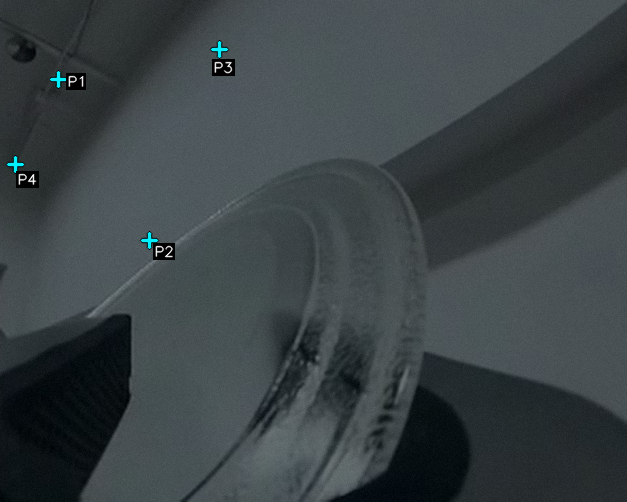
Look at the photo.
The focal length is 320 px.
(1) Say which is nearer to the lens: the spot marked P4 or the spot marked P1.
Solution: The spot marked P1
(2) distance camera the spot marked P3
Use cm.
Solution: 102.3 cm
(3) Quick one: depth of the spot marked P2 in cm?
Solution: 95.4 cm
